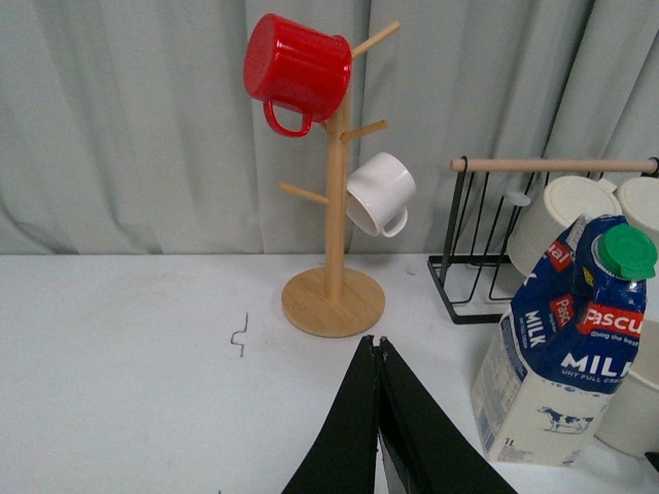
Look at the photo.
The range from the camera to the milk located at [561, 345] is 10 in.
The estimated depth of the point at [276, 349] from the camera is 17 in.
Comparing how far the point at [382, 362] and the point at [257, 331] are from the camera, the nearer is the point at [382, 362].
